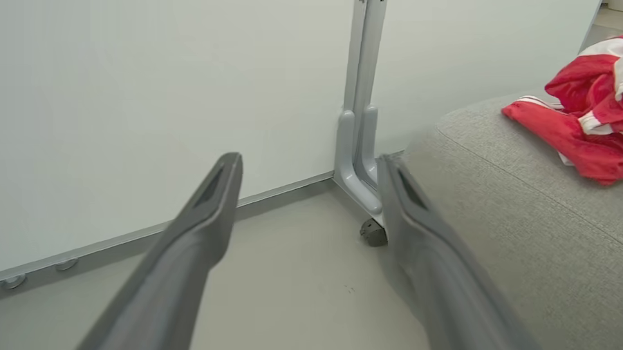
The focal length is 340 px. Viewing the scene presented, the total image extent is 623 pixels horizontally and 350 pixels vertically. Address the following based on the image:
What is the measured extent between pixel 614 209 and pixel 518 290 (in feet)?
0.434

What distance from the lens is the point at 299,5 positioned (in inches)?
21.97

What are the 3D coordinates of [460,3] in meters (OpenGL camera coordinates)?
(0.342, 0.391, -0.749)

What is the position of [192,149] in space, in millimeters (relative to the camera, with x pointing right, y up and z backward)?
(-213, 46, -600)

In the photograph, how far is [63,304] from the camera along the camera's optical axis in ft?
1.892

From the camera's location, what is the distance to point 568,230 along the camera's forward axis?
0.363m

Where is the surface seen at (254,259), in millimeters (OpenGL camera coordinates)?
(-114, -169, -686)

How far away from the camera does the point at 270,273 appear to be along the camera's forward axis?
665 mm

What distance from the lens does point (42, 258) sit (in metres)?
0.561

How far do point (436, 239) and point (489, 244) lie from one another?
0.404 m

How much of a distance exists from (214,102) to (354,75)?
30.4 centimetres

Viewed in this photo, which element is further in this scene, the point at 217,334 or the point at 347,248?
the point at 347,248

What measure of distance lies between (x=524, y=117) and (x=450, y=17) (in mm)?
422

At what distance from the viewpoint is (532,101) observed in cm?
47.0

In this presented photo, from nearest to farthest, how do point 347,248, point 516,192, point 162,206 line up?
point 516,192 < point 162,206 < point 347,248

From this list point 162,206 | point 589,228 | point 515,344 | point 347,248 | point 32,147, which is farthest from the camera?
point 347,248

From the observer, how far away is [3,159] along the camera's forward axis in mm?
449

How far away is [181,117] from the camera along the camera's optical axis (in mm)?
556

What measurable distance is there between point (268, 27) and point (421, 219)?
0.544 m

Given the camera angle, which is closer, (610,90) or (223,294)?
(610,90)

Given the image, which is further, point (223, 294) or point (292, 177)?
point (292, 177)

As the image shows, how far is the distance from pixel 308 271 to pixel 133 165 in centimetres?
37.5

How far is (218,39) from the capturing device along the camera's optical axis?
51.8cm
